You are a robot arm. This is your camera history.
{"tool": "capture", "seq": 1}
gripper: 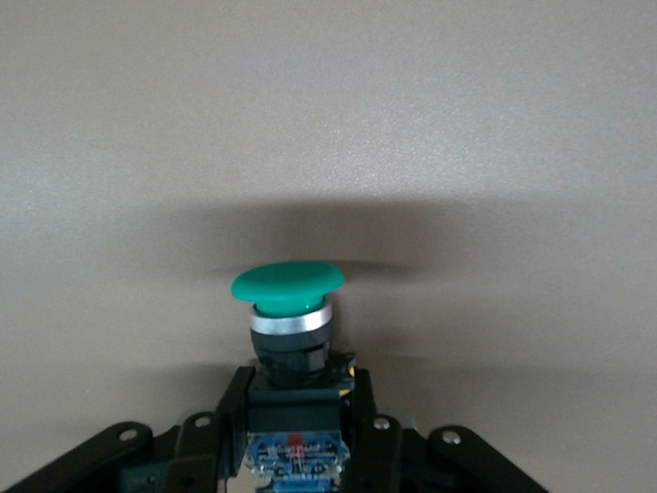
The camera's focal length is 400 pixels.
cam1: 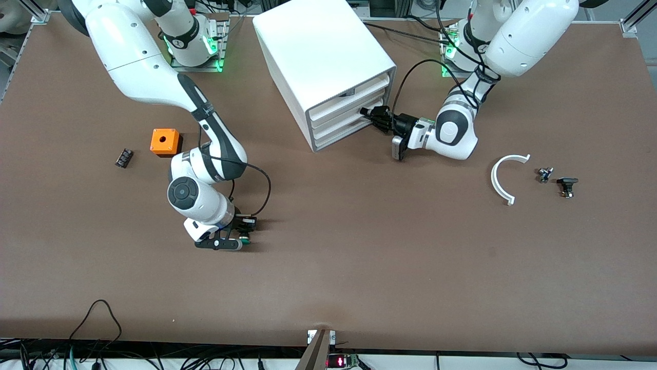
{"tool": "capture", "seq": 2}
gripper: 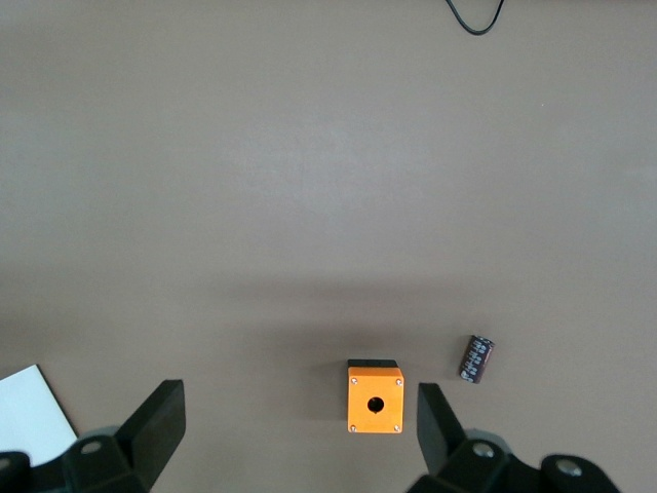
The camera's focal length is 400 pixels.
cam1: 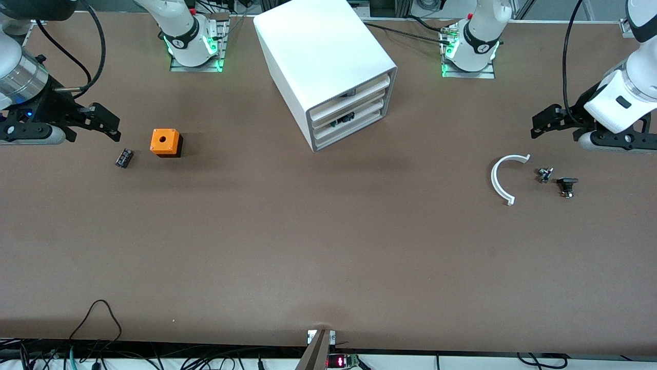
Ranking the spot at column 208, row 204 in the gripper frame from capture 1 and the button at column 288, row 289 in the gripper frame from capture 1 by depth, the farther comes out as the spot at column 208, row 204 in the gripper frame from capture 1.
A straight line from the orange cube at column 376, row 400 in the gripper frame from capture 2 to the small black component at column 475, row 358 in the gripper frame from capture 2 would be 15.4 cm long.
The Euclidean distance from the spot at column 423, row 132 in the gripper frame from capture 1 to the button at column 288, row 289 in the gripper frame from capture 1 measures 7.5 cm.
